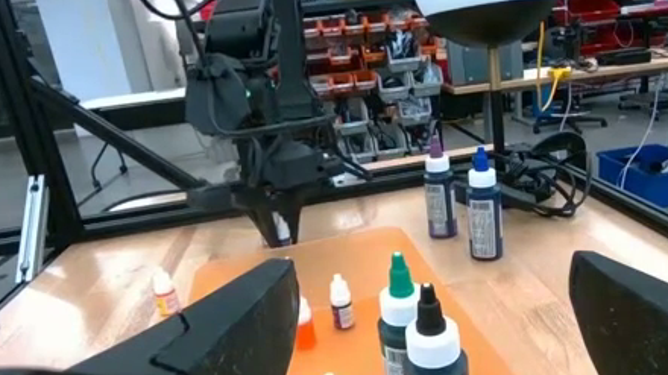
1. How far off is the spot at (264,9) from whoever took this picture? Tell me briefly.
Somewhere near 0.534 m.
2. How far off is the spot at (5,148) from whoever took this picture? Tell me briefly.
Somewhere near 4.884 m.
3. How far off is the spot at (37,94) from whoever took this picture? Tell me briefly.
Somewhere near 0.676 m.
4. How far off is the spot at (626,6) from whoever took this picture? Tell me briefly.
Somewhere near 2.654 m.
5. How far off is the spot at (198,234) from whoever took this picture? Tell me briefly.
Somewhere near 0.705 m.
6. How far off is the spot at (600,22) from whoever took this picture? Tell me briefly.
Somewhere near 2.576 m.
